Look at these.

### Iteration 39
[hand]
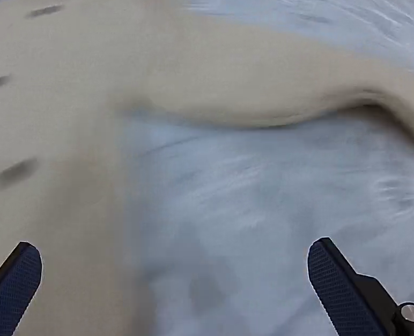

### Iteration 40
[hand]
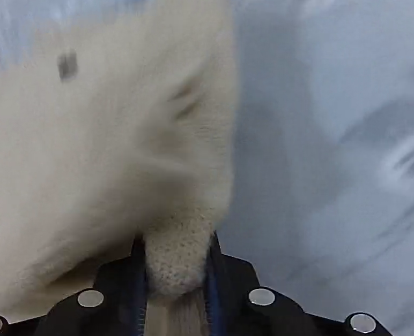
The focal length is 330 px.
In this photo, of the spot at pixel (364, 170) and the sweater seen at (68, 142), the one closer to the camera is the spot at pixel (364, 170).
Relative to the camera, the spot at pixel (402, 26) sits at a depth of 0.157m.
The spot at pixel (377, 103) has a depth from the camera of 0.143m.
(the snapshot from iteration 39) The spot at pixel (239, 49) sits 0.334m from the camera.
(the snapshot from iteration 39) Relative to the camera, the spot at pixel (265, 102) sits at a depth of 0.292m.
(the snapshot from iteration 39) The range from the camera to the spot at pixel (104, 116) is 0.269m.
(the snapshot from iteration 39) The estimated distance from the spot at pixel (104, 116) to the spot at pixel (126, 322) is 0.168m.
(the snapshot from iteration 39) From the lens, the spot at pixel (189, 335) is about 0.180m away.
